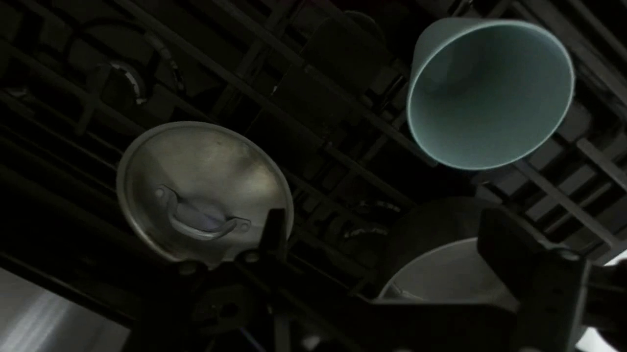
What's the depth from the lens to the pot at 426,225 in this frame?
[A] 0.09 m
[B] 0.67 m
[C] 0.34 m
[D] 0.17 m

C

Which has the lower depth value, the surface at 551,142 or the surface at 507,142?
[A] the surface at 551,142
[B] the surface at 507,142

B

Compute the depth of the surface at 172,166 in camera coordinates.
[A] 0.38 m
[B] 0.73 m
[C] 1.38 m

A

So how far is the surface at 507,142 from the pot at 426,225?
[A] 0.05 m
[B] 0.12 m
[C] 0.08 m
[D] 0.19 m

B

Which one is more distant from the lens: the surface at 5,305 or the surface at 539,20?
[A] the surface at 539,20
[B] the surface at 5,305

B

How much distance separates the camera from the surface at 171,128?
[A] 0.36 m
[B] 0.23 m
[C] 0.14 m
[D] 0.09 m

A

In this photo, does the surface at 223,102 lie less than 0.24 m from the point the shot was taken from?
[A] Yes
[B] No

B

